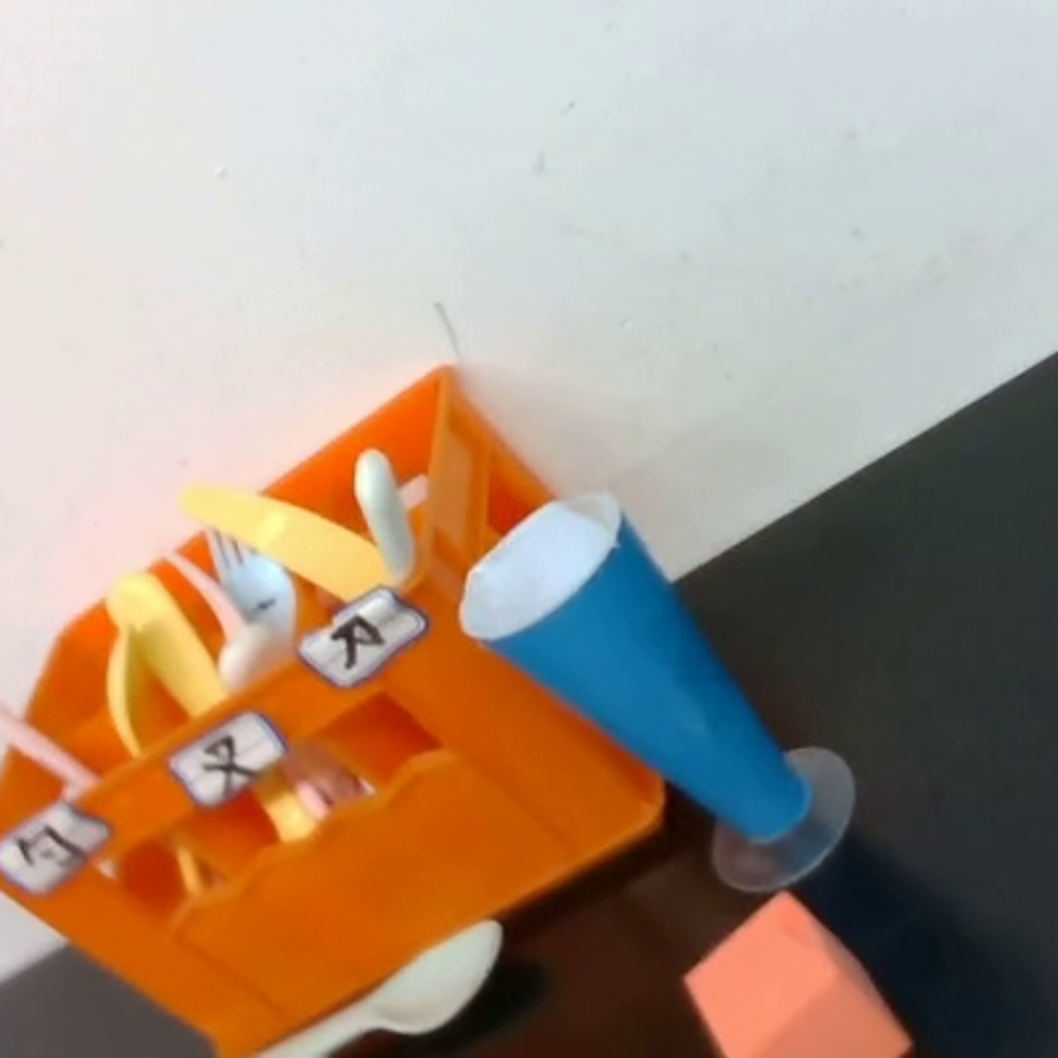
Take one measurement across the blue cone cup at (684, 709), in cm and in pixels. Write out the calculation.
Real span ≈ 14.1 cm
Opposite edges: (510, 535), (826, 851)
Span in pixels = sqrt((826 - 510)^2 + (851 - 535)^2) = 447 px
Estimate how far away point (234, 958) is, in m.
0.56
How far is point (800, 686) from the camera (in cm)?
56.3
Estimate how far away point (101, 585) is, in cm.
65.7
